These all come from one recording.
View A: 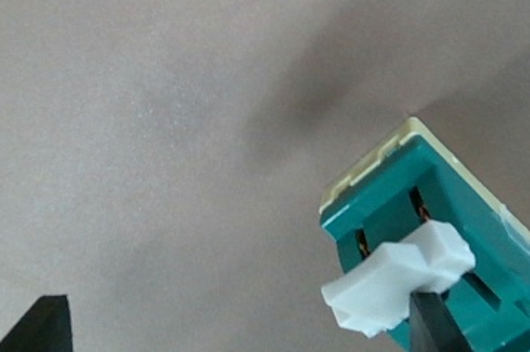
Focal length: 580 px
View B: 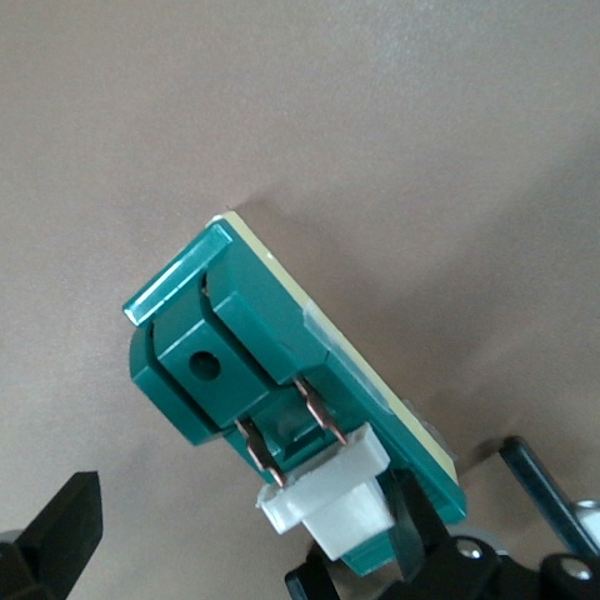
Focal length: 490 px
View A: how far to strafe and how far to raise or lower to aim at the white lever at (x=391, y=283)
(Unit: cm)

right by 4 centimetres / up by 1 centimetre

